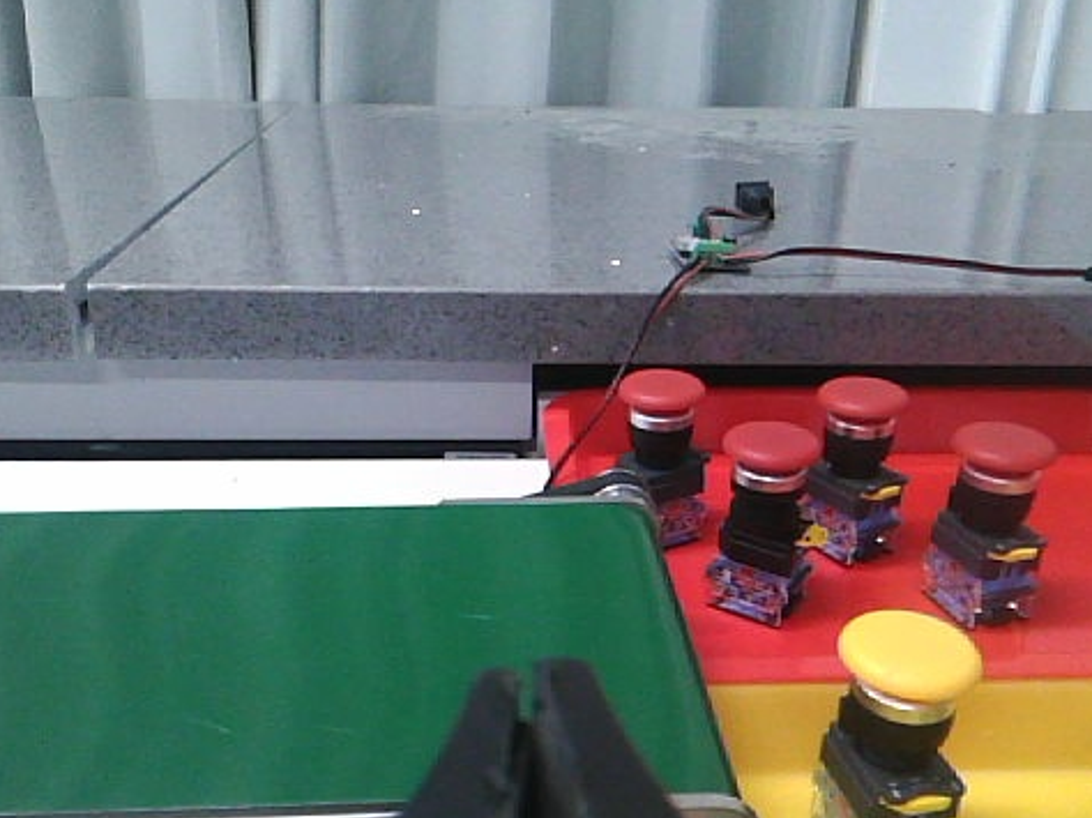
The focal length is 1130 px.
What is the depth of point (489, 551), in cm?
37.9
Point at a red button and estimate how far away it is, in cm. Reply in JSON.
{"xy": [653, 390], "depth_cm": 48.8}
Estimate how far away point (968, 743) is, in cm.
38.0
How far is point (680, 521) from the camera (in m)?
0.51
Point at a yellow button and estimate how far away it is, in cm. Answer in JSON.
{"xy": [908, 655], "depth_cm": 31.2}
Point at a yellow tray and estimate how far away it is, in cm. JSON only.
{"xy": [1051, 756], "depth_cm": 38.2}
